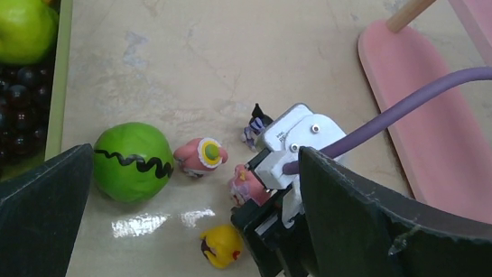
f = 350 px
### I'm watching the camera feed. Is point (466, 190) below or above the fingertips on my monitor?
below

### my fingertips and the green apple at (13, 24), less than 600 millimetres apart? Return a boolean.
true

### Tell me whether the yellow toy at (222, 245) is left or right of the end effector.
right

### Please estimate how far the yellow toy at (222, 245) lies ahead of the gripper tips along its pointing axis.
about 36 millimetres

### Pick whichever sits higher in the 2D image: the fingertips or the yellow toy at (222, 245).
the fingertips

